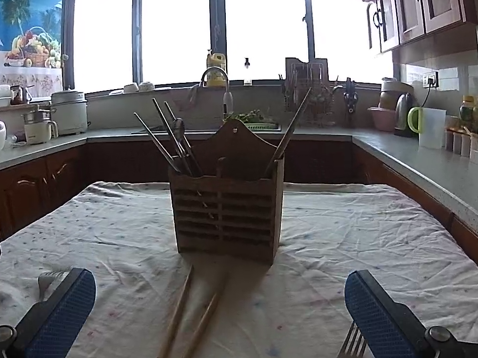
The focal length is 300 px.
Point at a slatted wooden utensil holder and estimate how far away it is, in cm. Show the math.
Position in the image: (221, 215)
Edge pixels: (220, 254), (230, 121)
Apparent size = sqrt((230 - 220)^2 + (254 - 121)^2) = 133 px
True size: about 19.1 cm
Depth = focal length * true size / apparent size = 300 * 19.1 / 133 = 43.1 cm
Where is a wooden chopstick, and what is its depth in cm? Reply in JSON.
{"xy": [164, 351], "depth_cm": 24.0}
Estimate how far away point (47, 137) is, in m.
1.528
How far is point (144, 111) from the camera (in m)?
2.084
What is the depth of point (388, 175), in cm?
82.8
